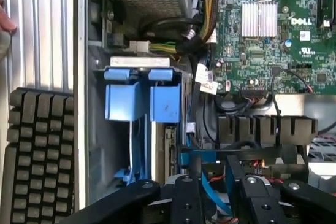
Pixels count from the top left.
(1) Looking at the picture, what's the actual width of the ribbed silver heatsink at (258,19)? Answer in inches. Number only.
Solution: 1.7
(2) Using depth, how far is the ribbed silver heatsink at (258,19) from the green motherboard at (257,61)? Answer in inches. Number only.
Solution: 2.0
